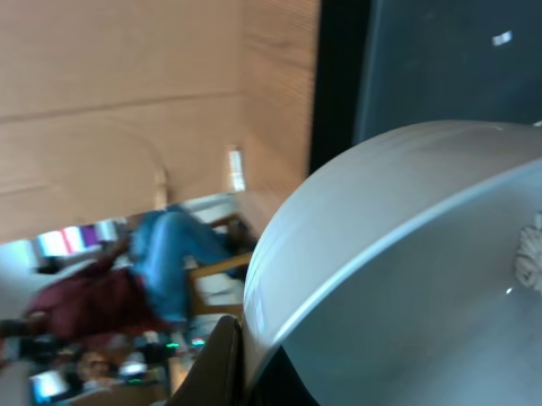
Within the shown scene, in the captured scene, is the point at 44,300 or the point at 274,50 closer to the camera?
the point at 274,50

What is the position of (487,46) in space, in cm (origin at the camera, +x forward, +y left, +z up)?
(19.5, -11.1, 8.0)

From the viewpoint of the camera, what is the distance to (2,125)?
1.115 feet

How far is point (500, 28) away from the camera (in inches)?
7.38

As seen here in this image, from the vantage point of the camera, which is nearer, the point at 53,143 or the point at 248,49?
the point at 53,143

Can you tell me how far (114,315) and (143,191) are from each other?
1265 mm

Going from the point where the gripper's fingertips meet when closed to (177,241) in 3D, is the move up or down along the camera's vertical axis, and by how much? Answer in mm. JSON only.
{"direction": "down", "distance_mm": 132}

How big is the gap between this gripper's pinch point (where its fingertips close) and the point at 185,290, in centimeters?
160.0

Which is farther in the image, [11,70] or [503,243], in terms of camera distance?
[11,70]

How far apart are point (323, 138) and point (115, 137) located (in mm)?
248

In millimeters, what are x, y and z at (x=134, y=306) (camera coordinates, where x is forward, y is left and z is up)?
(1554, 593, -450)

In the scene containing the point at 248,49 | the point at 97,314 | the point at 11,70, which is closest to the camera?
the point at 11,70

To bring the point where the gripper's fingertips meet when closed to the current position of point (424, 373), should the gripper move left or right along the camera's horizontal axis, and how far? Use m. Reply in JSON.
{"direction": "right", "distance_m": 0.065}

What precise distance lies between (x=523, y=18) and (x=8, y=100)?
40.0cm

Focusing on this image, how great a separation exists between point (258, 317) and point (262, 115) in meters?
0.38

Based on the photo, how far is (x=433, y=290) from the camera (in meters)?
0.14

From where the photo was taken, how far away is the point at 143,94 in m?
0.40

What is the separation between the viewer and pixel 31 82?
334mm

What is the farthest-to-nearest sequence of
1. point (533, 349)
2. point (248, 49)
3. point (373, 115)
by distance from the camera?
point (248, 49)
point (373, 115)
point (533, 349)

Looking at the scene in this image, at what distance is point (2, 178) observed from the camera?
364 millimetres

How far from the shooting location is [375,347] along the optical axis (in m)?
0.14

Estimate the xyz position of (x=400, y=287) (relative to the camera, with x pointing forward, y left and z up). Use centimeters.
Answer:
(14.0, -4.8, -3.1)

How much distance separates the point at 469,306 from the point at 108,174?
39.5 centimetres

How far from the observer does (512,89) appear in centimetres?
19.0

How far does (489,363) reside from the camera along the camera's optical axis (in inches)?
5.24

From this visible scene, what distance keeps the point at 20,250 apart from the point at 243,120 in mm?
3543

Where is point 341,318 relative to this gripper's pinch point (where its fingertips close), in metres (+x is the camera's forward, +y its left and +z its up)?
(0.041, -0.034, -0.008)
